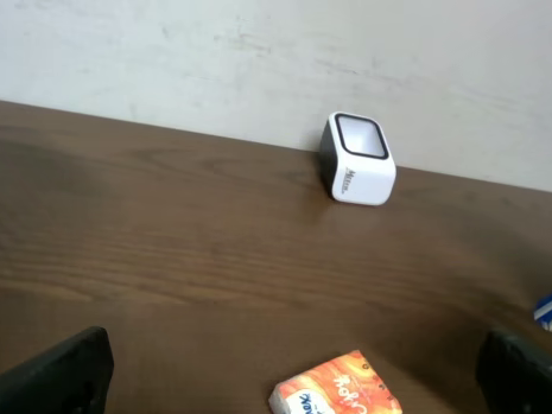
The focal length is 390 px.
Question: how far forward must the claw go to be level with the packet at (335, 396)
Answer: Looks like 4.0 in.

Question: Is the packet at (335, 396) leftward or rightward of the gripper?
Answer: The packet at (335, 396)? right.

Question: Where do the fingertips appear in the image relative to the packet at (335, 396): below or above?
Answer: In the image, the fingertips are above the packet at (335, 396).

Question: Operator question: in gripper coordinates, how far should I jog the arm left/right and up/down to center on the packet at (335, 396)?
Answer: It's 1.1 in right and 5.8 in down.

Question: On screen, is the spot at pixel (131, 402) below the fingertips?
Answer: Yes.

